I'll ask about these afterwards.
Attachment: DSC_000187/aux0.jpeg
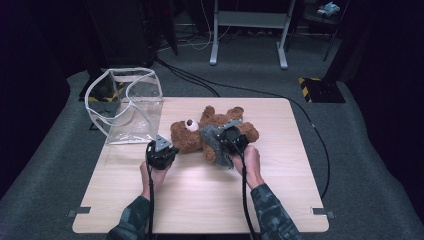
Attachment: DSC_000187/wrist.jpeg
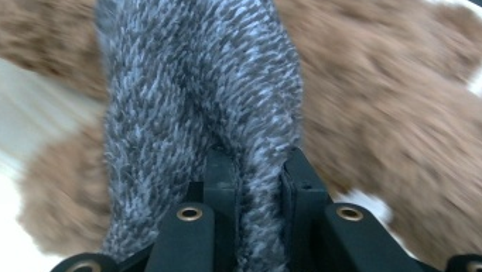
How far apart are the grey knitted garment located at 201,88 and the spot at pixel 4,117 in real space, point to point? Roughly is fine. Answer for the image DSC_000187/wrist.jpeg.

18 centimetres

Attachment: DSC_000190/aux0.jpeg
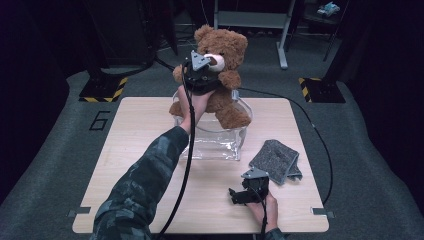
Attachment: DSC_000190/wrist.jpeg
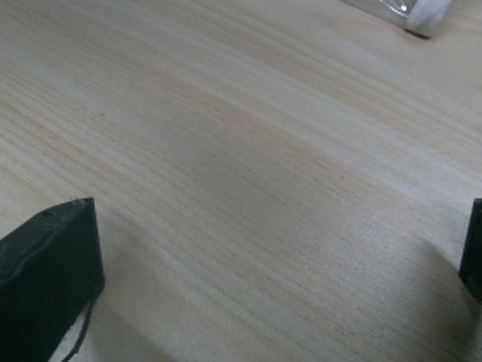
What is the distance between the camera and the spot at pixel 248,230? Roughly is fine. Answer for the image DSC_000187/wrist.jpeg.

8 centimetres

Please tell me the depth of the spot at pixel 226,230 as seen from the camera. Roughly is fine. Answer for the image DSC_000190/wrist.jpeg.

10 centimetres

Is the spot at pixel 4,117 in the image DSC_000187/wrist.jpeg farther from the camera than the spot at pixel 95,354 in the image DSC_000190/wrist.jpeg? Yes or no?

Yes

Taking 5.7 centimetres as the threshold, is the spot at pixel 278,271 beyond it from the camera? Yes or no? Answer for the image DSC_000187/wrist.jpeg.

Yes

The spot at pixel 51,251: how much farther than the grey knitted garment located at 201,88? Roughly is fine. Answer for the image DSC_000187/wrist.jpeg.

8 centimetres

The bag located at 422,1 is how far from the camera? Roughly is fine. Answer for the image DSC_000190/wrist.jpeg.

14 centimetres

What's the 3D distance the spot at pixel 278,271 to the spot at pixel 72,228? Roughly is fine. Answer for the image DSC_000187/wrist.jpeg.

15 centimetres

